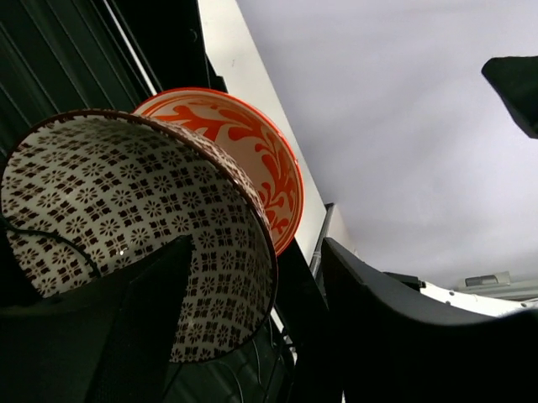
What's the approach-axis offset to the patterned bowl at (120, 182) from the fingertips in centimeters?
It's 2.8cm.
teleop check: sideways distance from claw to the patterned bowl at (120, 182) in centimeters?
Should be 6.7cm to the left.
